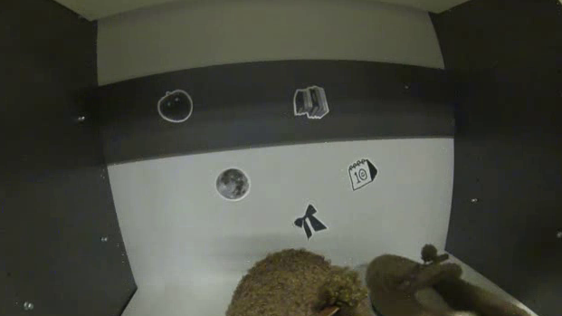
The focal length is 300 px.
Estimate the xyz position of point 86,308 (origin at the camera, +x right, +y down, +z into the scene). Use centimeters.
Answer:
(-18.1, 15.4, 19.1)

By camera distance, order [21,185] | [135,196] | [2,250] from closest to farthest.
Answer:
[2,250] → [21,185] → [135,196]

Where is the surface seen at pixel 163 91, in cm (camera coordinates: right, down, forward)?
(-13.6, -9.5, 32.0)

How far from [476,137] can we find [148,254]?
1.569 ft

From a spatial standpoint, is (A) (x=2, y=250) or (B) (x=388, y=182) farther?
(B) (x=388, y=182)

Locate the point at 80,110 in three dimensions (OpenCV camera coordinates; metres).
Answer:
(-0.212, -0.071, 0.258)

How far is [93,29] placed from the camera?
11.46 inches

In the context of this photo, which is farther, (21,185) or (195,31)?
(195,31)

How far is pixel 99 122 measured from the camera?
30.4 cm

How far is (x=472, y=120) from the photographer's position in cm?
33.6

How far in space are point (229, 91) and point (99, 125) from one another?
167 mm

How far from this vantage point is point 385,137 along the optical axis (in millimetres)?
372

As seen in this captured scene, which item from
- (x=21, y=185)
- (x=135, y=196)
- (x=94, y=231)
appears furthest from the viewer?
(x=135, y=196)

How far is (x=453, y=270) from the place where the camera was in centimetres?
20.7

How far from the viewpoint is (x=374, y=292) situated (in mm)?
264

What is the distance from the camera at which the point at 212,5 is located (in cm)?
32.3

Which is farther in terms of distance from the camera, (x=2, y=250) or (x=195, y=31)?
(x=195, y=31)

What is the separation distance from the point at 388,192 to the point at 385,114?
11.9cm

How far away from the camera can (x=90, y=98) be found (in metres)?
0.284

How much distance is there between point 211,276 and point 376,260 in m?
0.215

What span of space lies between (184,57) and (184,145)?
124 millimetres

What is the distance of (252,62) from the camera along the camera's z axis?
33.6 centimetres

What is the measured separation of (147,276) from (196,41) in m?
0.357
